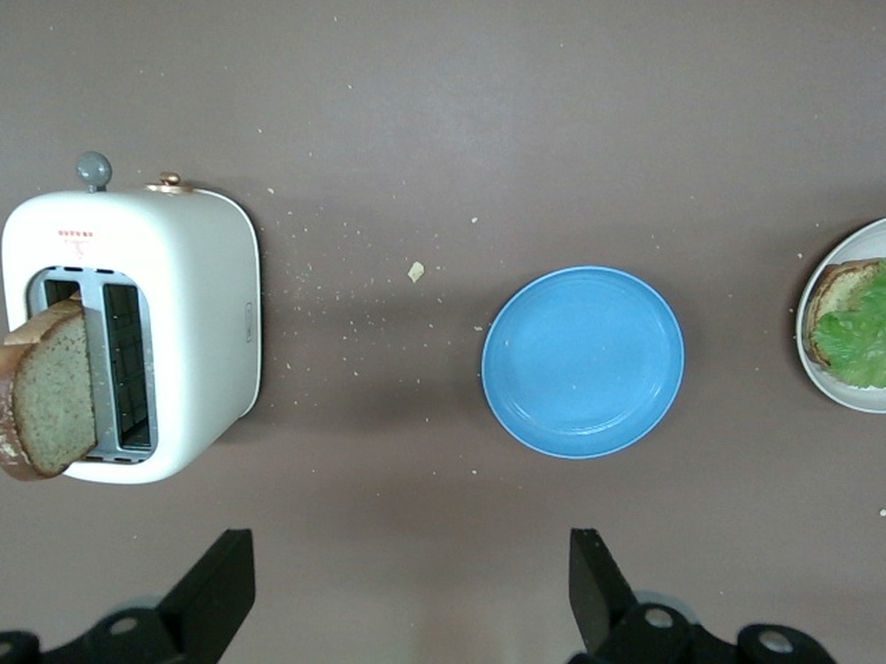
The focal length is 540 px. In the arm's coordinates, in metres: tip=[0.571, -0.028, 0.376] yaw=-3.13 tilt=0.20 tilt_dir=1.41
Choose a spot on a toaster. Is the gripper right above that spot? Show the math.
Toaster: pixel (182, 334)
Spot straight below the gripper: (449, 292)
Error right in the image: about -0.190 m
Error up in the image: about 0.004 m
Image right, in the arm's axes = (cos(yaw), sin(yaw)) = (cos(-3.13), sin(-3.13)) = (-1.000, -0.012)
Image up, in the arm's axes = (-sin(yaw), cos(yaw)) = (0.012, -1.000)
Move = error right * image right + error up * image up = -0.190 * (-1.000, -0.012) + 0.004 * (0.012, -1.000) = (0.190, -0.002) m
Goal = tip + move = (0.571, -0.028) + (0.190, -0.002) = (0.761, -0.030) m
Distance to move = sqrt(0.190^2 + (-0.002)^2) = 0.190 m
Lined up (within 0.02 m)? 0.190 >= 0.02, so no
